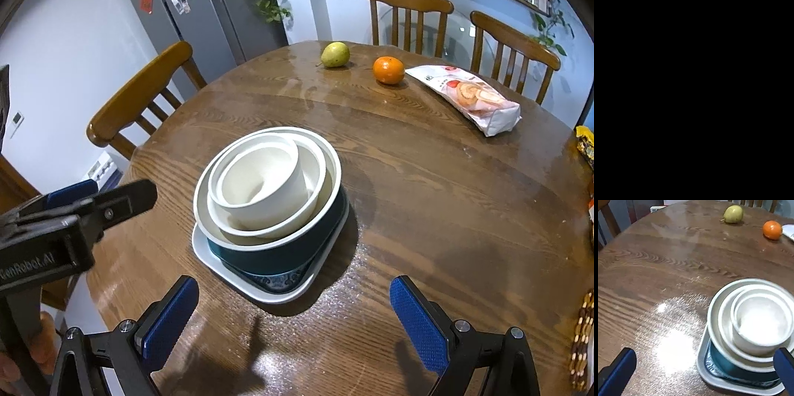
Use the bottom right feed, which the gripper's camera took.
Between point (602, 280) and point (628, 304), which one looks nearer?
point (628, 304)

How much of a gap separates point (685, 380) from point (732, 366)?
8.1cm

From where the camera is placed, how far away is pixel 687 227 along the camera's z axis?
1.492ft

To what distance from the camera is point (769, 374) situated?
171 millimetres

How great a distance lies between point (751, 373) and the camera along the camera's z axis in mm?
172

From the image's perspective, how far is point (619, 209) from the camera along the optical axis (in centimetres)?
100.6

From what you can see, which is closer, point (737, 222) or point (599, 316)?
point (599, 316)

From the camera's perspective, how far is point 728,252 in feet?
1.259

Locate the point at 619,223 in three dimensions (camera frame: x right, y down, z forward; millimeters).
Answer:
(-619, -591, 1114)

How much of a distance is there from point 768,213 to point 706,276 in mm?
438

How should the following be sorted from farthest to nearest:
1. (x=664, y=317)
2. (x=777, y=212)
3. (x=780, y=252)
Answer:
(x=777, y=212)
(x=780, y=252)
(x=664, y=317)

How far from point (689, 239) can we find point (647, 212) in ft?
3.577

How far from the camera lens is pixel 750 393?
0.184 meters

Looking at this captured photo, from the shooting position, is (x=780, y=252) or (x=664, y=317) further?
(x=780, y=252)

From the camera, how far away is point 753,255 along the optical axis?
15.01 inches

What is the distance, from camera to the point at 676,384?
0.218 metres

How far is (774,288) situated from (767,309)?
0.041m

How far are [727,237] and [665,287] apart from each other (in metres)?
0.231

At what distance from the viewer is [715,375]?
0.699 ft

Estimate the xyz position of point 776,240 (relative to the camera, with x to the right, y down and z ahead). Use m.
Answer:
(0.237, -0.174, 0.426)

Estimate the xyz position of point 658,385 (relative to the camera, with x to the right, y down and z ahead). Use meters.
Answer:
(-0.058, 0.129, 0.216)

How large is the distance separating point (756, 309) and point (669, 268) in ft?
0.711

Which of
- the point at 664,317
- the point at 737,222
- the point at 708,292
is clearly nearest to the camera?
the point at 664,317
